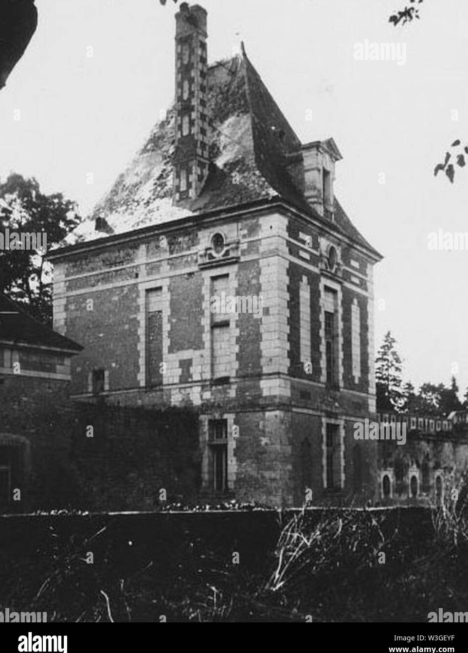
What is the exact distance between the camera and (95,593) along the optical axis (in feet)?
26.2

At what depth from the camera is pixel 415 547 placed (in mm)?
10654

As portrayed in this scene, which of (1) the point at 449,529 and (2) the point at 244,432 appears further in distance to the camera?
(2) the point at 244,432

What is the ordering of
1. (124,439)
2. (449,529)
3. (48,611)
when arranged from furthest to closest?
(124,439) > (449,529) > (48,611)

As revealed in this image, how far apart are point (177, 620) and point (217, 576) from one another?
33.2 inches

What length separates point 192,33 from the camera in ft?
78.0

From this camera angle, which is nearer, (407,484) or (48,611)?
(48,611)

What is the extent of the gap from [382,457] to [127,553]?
20931 mm

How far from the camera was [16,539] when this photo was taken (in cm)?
783

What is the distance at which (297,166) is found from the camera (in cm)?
2475

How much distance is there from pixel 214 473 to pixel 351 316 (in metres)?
6.50

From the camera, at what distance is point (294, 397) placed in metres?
21.9

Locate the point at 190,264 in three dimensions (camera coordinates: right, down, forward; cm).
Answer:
(-115, -162, 2335)

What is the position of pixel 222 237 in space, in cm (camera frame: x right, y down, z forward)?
(-31, -231, 2286)

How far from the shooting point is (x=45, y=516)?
317 inches

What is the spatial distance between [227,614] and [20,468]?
30.9 ft

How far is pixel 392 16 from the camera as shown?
281 inches

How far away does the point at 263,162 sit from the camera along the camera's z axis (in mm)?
23912

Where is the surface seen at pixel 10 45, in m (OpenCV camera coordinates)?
(-1.13, -1.42, 4.49)

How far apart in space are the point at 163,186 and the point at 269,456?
861 centimetres

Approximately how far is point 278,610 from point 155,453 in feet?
41.0

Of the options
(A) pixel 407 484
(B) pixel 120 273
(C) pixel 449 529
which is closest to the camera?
(C) pixel 449 529

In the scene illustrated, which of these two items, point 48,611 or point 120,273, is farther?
point 120,273
